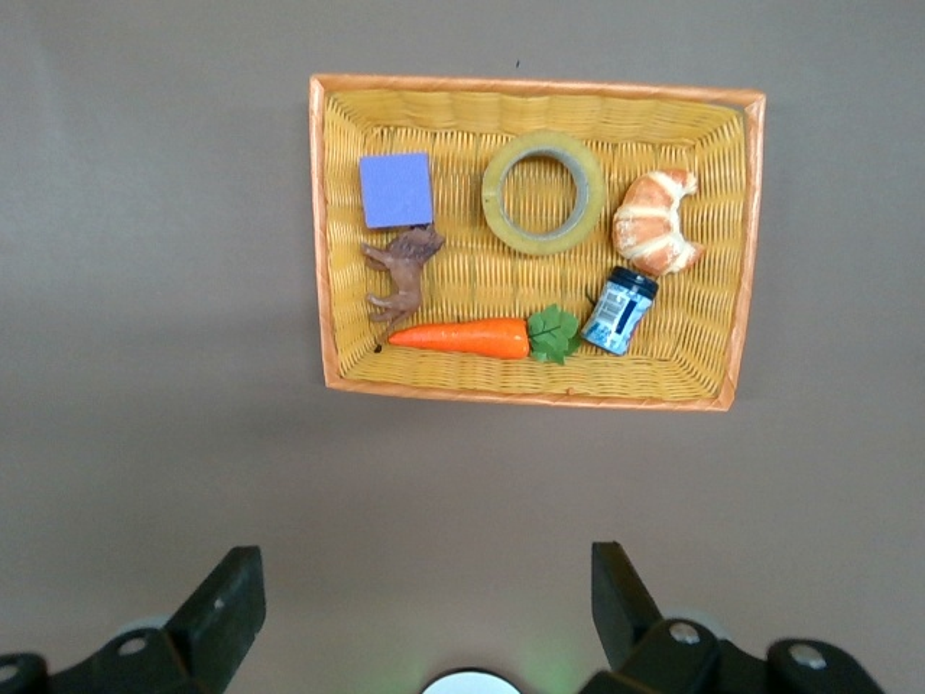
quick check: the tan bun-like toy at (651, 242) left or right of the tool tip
Going by the photo, right.

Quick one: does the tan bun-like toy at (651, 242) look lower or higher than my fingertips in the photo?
In the photo, the tan bun-like toy at (651, 242) appears higher than the fingertips.

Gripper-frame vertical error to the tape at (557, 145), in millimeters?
Looks like 201 mm up.

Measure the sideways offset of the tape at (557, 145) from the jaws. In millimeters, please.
Estimate: 96 mm to the right.

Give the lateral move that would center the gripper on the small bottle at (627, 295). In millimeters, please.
Maybe 168 mm to the right.

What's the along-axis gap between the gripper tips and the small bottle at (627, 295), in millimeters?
374 mm along the approach axis.

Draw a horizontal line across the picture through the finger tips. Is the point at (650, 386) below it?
No.

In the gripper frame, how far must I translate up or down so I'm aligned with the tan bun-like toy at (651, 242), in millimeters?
Just 117 mm up.

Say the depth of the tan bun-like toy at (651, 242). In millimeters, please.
Around 515 mm.

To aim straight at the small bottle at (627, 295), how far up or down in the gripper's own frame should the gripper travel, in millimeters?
It's 68 mm up.

